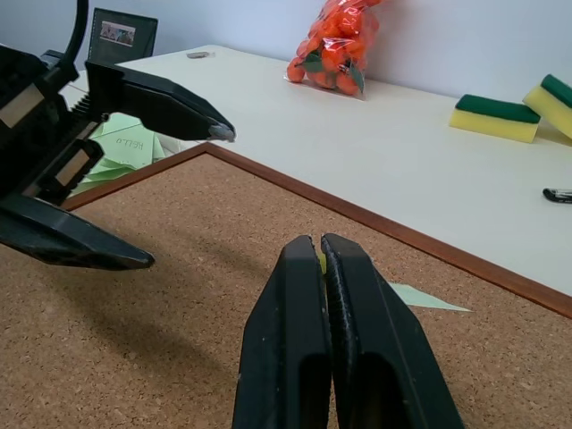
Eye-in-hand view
As far as I can tell, point [257, 307] is 0.069 metres from the camera.
Relative to the camera, point [516, 270] sits at a depth of 0.252 metres.
The direct distance between point [53, 247] and point [257, 307] works out to 0.109 metres.
Of point [525, 114] and point [475, 283], the one sitting further away is point [525, 114].
Point [53, 247] is at a depth of 0.136 metres.
In this image, the depth of point [497, 332] is roughly 0.195 metres.
Measured from the camera, point [366, 201] is 0.321 metres away.
The estimated distance from point [516, 270] to point [525, 114] is 0.284 metres.
